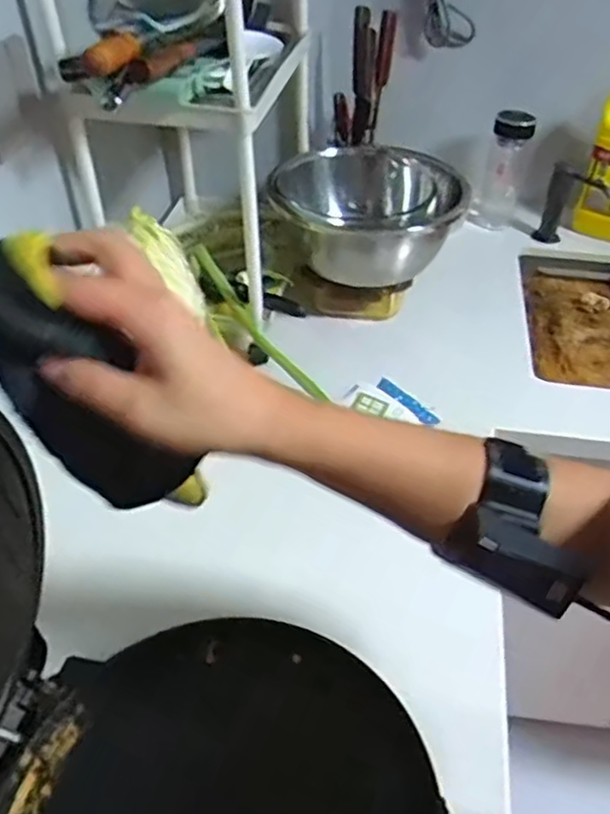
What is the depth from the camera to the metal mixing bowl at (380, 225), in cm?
88.0
